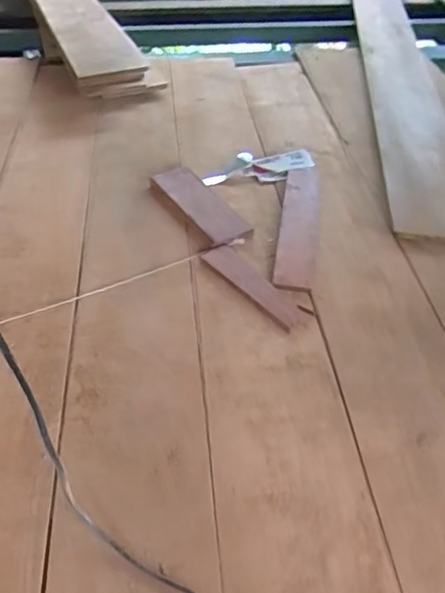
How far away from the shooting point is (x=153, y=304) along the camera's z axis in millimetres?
839

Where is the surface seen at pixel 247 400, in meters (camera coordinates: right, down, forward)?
(0.034, 0.147, 0.716)

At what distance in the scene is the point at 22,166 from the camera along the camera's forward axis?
1.08 m

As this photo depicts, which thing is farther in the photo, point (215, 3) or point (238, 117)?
point (215, 3)

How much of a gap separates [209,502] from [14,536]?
22.9cm

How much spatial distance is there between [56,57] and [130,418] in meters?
1.25

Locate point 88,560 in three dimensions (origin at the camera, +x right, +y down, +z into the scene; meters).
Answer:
(-0.148, 0.293, 0.541)

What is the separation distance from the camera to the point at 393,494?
0.62m

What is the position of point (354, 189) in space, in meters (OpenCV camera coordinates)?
(0.267, -0.215, 1.100)

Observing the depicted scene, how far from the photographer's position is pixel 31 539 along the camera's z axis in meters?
0.55

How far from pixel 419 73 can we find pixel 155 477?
130.1cm

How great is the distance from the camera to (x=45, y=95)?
1300 mm

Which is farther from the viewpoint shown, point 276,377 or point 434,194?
point 434,194

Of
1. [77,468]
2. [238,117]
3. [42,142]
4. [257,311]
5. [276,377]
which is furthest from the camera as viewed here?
[238,117]

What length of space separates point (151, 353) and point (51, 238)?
341 mm

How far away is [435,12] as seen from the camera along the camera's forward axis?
1.87 m

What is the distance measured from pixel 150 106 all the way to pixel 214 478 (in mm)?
993

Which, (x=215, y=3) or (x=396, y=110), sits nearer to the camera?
(x=396, y=110)

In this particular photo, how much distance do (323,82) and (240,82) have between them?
0.22 meters

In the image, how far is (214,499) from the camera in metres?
0.61

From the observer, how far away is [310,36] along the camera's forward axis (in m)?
1.82

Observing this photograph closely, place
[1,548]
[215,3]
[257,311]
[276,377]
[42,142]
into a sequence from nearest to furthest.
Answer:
[1,548] → [276,377] → [257,311] → [42,142] → [215,3]

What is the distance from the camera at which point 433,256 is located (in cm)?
94.1
